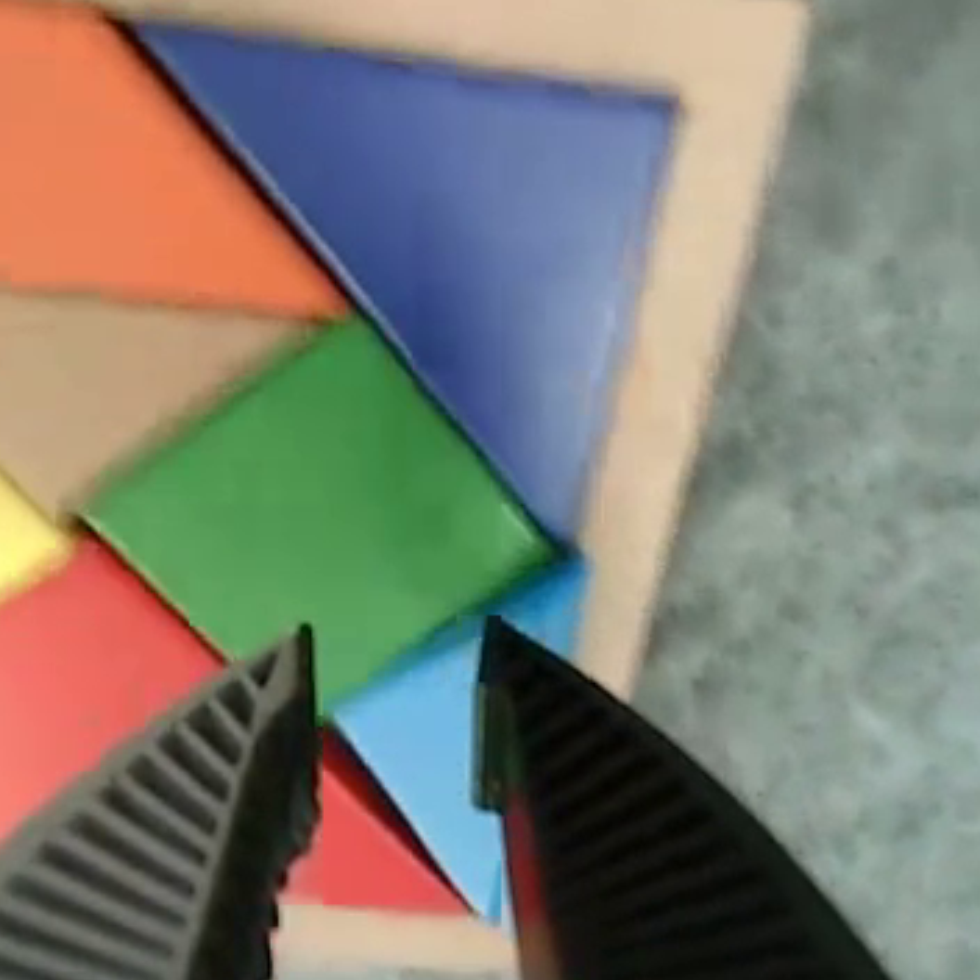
Tell me the width of the green square at 321,508 in the real world. Answer: 3.4cm
What's the distance between the square wooden tray at 736,254 and the tan triangle at 54,368? Answer: 6.4cm
Which one is deeper in the image, the dark blue triangle at 457,226 or the light blue triangle at 432,769? Answer: the light blue triangle
